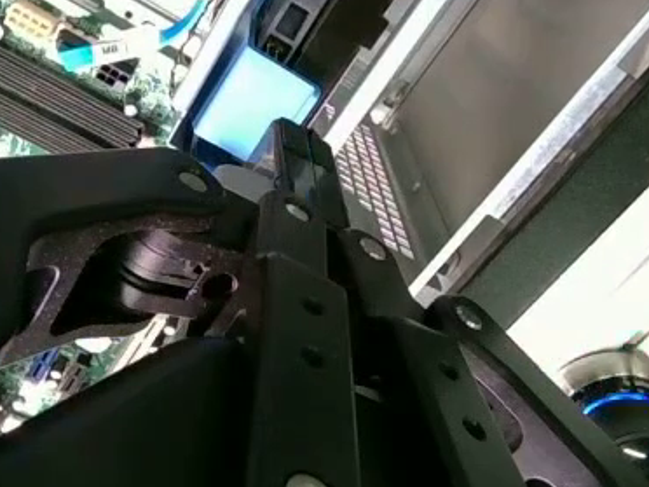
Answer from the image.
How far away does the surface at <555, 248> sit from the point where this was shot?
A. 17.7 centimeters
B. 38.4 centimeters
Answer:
A
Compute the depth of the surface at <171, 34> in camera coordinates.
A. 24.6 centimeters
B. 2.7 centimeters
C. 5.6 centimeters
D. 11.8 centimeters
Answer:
A
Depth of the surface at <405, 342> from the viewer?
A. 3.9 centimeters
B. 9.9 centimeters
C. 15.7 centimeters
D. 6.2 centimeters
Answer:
B
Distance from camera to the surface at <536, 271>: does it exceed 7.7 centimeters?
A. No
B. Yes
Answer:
B
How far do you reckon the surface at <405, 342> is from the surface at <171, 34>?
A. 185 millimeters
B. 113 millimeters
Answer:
A
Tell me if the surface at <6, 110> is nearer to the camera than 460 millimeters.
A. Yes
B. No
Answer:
A
